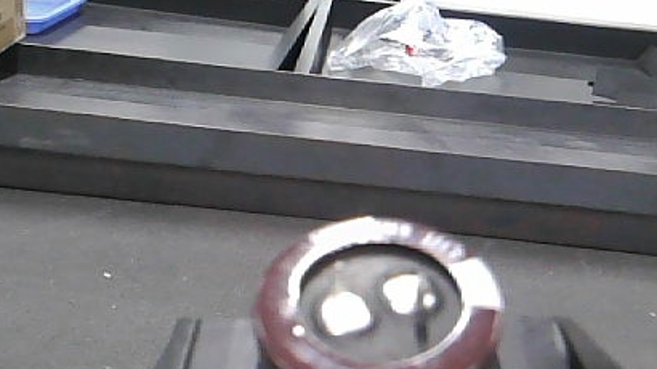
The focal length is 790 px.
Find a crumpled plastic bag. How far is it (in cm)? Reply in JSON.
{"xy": [415, 42], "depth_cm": 138.6}
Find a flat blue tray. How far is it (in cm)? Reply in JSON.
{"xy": [52, 8], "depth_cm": 155.5}
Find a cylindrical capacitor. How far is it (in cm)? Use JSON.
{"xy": [378, 348], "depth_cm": 9.5}
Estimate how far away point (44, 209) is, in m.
0.67
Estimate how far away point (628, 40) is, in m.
1.72
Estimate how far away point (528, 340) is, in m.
0.11
